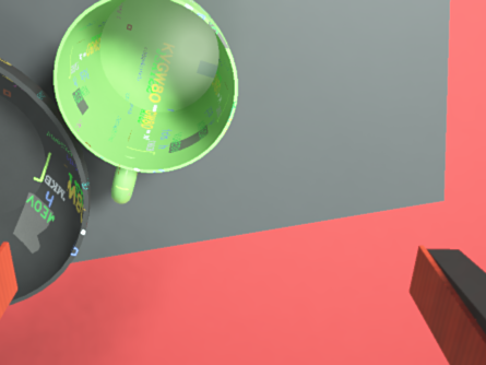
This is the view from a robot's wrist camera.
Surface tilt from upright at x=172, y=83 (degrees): 90
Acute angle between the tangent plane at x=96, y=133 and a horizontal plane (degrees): 87
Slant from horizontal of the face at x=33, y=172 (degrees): 0
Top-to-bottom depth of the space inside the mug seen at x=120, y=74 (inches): 2.6
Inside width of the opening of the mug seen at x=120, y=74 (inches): 2.8
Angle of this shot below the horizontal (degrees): 64
